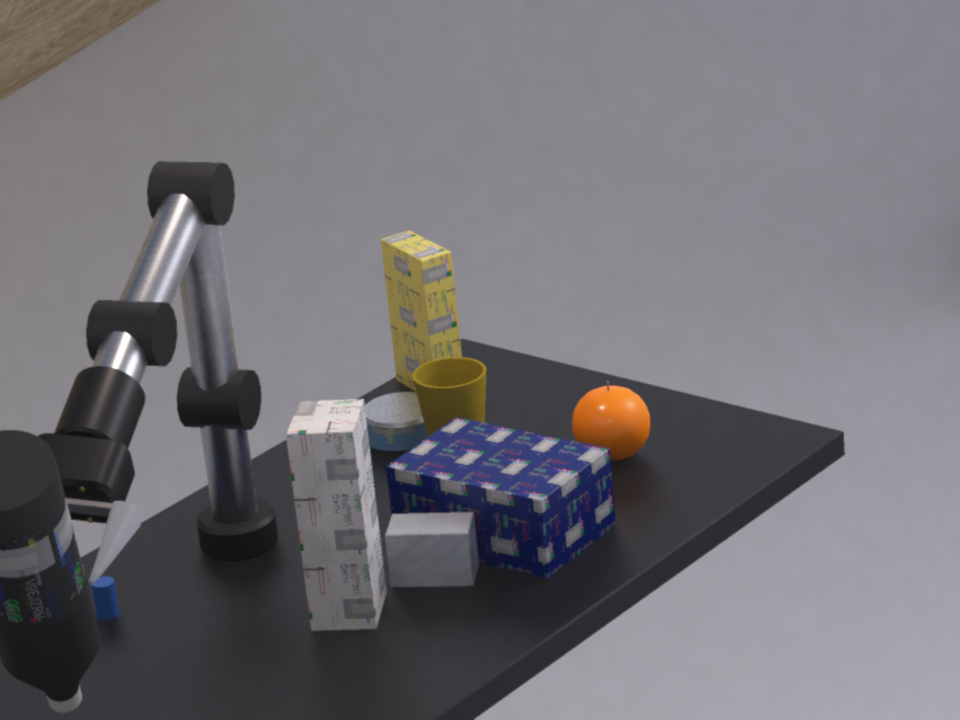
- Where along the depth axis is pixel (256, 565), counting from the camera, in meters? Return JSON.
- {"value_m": 2.98}
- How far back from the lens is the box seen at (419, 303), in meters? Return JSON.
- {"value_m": 3.25}
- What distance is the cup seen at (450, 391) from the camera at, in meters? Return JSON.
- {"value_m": 3.09}
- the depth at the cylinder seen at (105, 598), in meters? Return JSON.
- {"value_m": 2.90}
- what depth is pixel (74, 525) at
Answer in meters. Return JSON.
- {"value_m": 5.19}
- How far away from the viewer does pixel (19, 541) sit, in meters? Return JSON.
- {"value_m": 2.47}
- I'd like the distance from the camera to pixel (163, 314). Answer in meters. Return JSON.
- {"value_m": 2.77}
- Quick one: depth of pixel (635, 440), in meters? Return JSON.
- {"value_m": 3.09}
